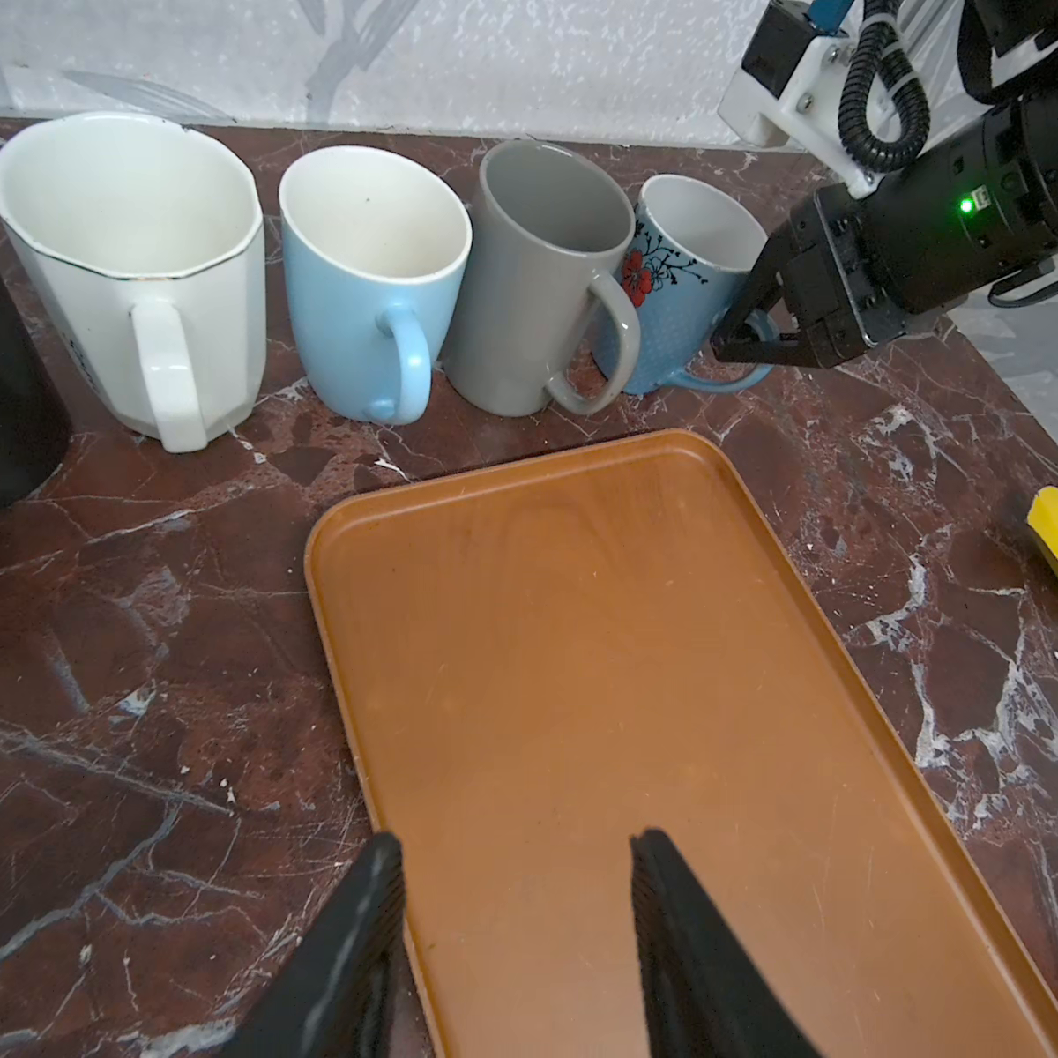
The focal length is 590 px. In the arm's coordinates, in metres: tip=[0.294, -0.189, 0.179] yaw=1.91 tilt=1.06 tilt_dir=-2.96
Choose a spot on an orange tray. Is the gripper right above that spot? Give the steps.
Orange tray: at (595, 677)
Going straight down, the gripper lands at: (392, 910)
Error right in the picture: about 0.091 m
Error up in the picture: about 0.094 m
Picture right, in the arm's axes = (cos(yaw), sin(yaw)) = (cos(1.91), sin(1.91)) = (-0.333, 0.943)
Picture up, in the arm's axes = (-sin(yaw), cos(yaw)) = (-0.943, -0.333)
Move = error right * picture right + error up * picture up = 0.091 * (-0.333, 0.943) + 0.094 * (-0.943, -0.333) = (-0.119, 0.055) m
Target = tip + move = (0.294, -0.189) + (-0.119, 0.055) = (0.175, -0.134) m
Distance to move = sqrt((-0.119)^2 + 0.055^2) = 0.131 m
Lined up (within 0.02 m)? 0.131 >= 0.02, so no
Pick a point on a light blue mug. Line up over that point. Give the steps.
Light blue mug: at (372, 218)
Going straight down, the gripper lands at: (392, 910)
Error right in the picture: about -0.050 m
Error up in the picture: about 0.273 m
Picture right, in the arm's axes = (cos(yaw), sin(yaw)) = (cos(1.91), sin(1.91)) = (-0.333, 0.943)
Picture up, in the arm's axes = (-sin(yaw), cos(yaw)) = (-0.943, -0.333)
Move = error right * picture right + error up * picture up = -0.050 * (-0.333, 0.943) + 0.273 * (-0.943, -0.333) = (-0.241, -0.138) m
Target = tip + move = (0.294, -0.189) + (-0.241, -0.138) = (0.053, -0.327) m
Distance to move = sqrt((-0.241)^2 + (-0.138)^2) = 0.278 m
Already lined up (within 0.02 m)? 0.278 >= 0.02, so no
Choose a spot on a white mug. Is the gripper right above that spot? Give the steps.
White mug: at (125, 200)
Going straight down, the gripper lands at: (392, 910)
Error right in the picture: about -0.146 m
Error up in the picture: about 0.233 m
Picture right, in the arm's axes = (cos(yaw), sin(yaw)) = (cos(1.91), sin(1.91)) = (-0.333, 0.943)
Picture up, in the arm's axes = (-sin(yaw), cos(yaw)) = (-0.943, -0.333)
Move = error right * picture right + error up * picture up = -0.146 * (-0.333, 0.943) + 0.233 * (-0.943, -0.333) = (-0.171, -0.215) m
Target = tip + move = (0.294, -0.189) + (-0.171, -0.215) = (0.123, -0.404) m
Distance to move = sqrt((-0.171)^2 + (-0.215)^2) = 0.275 m
Lined up (within 0.02 m)? 0.275 >= 0.02, so no
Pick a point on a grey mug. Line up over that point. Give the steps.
Grey mug: at (554, 214)
Going straight down, the gripper lands at: (392, 910)
Error right in the picture: about 0.044 m
Error up in the picture: about 0.305 m
Picture right, in the arm's axes = (cos(yaw), sin(yaw)) = (cos(1.91), sin(1.91)) = (-0.333, 0.943)
Picture up, in the arm's axes = (-sin(yaw), cos(yaw)) = (-0.943, -0.333)
Move = error right * picture right + error up * picture up = 0.044 * (-0.333, 0.943) + 0.305 * (-0.943, -0.333) = (-0.302, -0.060) m
Target = tip + move = (0.294, -0.189) + (-0.302, -0.060) = (-0.008, -0.249) m
Distance to move = sqrt((-0.302)^2 + (-0.060)^2) = 0.308 m
Already lined up (within 0.02 m)? 0.308 >= 0.02, so no
